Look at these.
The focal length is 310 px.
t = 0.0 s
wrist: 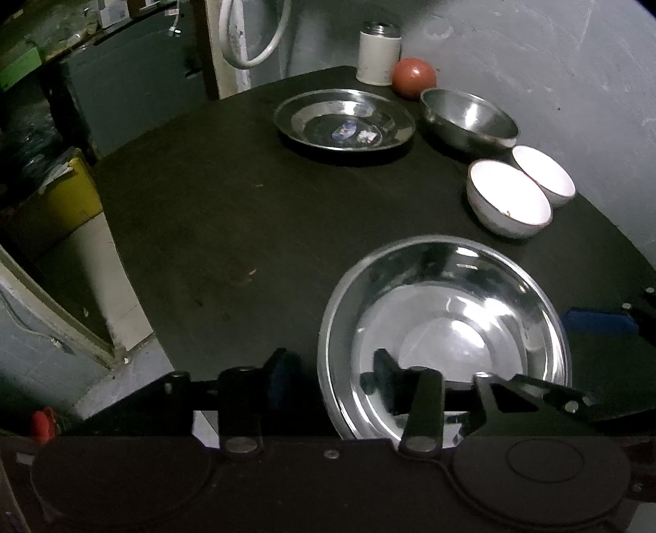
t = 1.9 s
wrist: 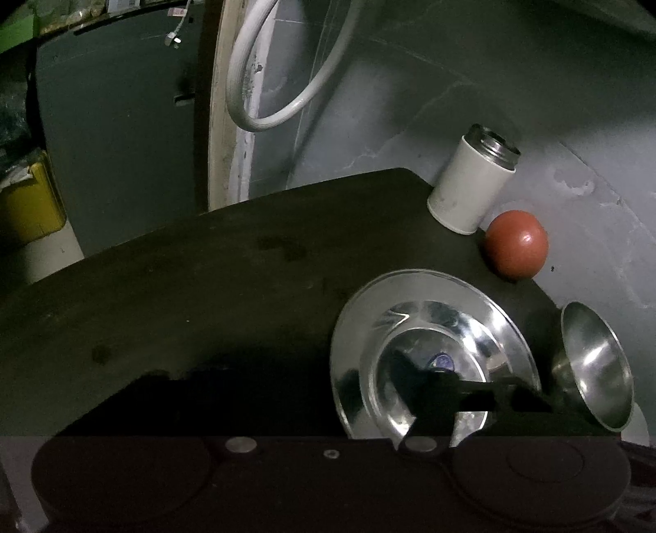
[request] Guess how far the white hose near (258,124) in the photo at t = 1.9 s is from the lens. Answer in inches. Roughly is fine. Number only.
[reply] 14
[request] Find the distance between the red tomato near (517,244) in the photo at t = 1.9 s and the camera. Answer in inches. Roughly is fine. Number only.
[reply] 10
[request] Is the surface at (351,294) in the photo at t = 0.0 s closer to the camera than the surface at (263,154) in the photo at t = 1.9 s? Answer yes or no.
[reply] yes
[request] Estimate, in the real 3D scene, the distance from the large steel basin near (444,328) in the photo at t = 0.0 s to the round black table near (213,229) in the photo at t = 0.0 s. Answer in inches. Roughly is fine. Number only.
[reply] 8
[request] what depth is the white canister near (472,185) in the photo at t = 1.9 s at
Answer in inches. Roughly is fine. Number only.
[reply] 11
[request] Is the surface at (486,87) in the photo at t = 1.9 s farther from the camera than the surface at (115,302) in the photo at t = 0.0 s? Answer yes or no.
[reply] no
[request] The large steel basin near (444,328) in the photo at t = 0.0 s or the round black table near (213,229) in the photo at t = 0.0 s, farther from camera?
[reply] round black table
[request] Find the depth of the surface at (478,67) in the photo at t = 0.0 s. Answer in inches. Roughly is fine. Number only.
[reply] 13
